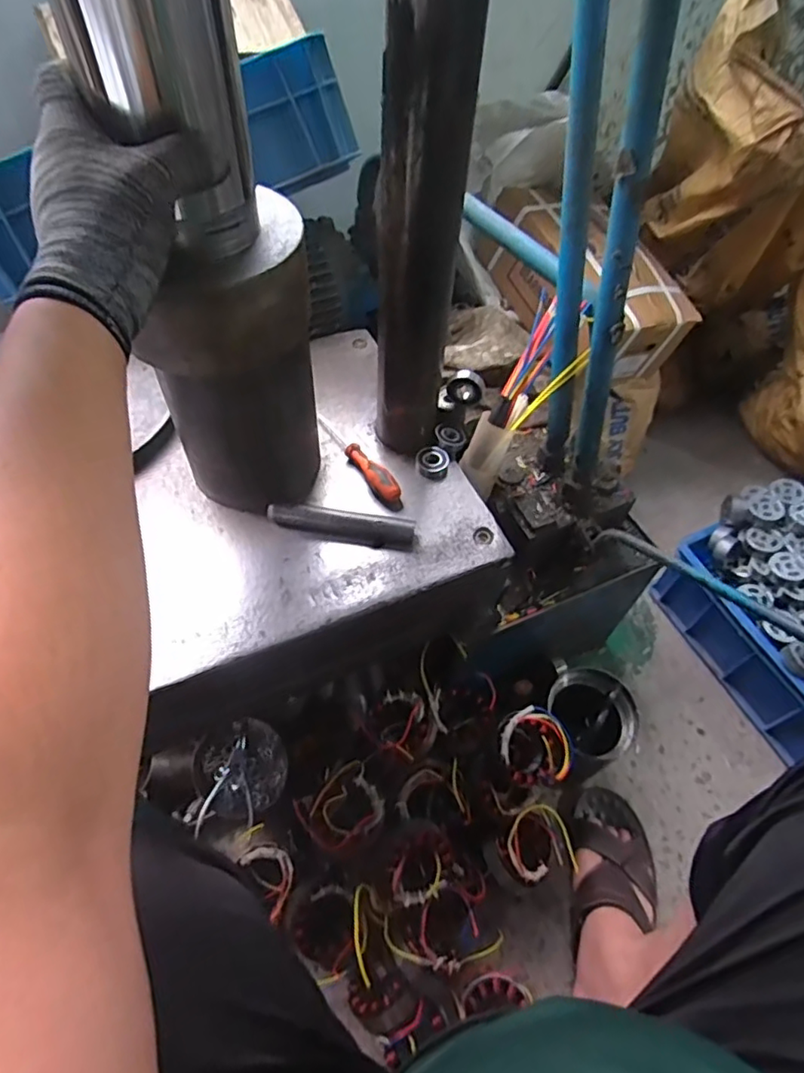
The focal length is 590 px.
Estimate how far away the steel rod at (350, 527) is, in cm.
57.1
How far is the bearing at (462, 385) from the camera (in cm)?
62.2
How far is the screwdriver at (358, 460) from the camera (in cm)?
62.0
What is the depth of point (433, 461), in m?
0.618
